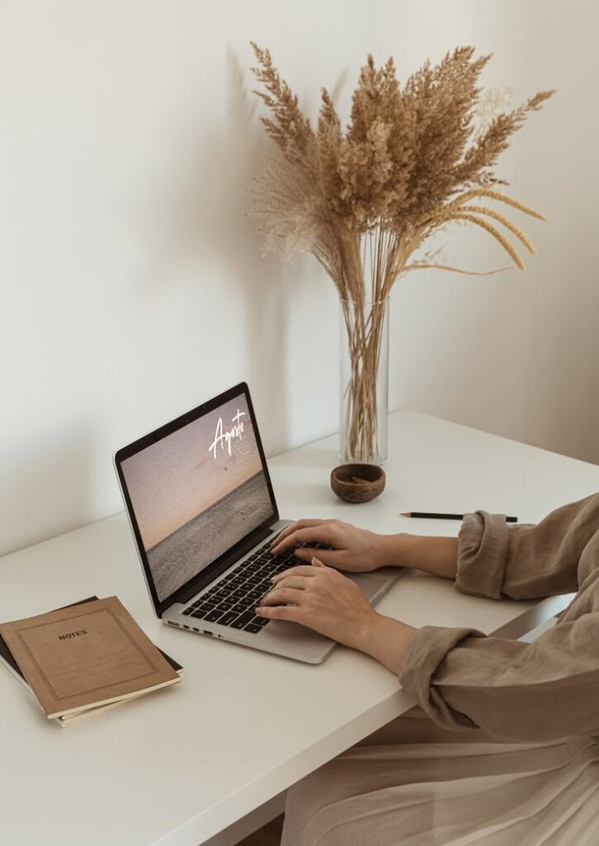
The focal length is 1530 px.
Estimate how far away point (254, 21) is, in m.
2.185
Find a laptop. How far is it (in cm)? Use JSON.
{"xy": [216, 527], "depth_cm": 200.8}
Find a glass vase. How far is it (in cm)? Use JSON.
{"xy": [363, 381], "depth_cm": 230.5}
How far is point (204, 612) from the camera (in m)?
1.895
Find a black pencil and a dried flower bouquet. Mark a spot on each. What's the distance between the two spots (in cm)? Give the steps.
Black pencil: at (444, 516), depth ≈ 216.0 cm
Dried flower bouquet: at (384, 192), depth ≈ 208.8 cm
Difference across the image ≈ 45.5 cm
Depth difference = 216.0 − 208.8 = 7.2 cm
Straight-line distance = √(difference across the image² + depth difference²) = √(45.5² + 7.2²) = 46.1 cm
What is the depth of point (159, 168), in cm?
211.9
